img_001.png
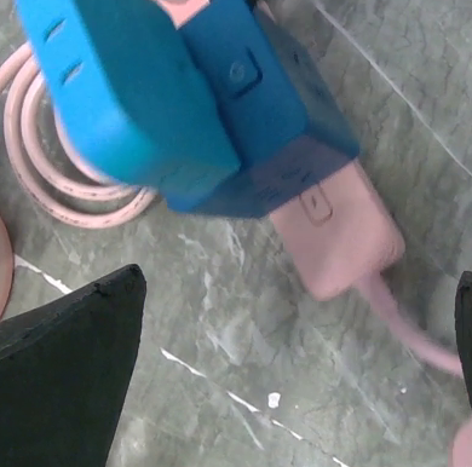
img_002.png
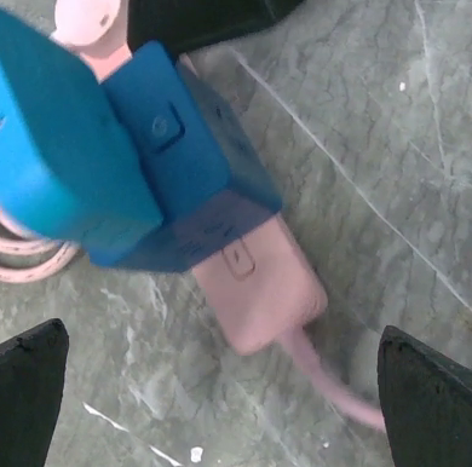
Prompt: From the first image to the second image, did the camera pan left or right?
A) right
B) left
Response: A

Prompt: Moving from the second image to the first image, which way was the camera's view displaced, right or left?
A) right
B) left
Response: B

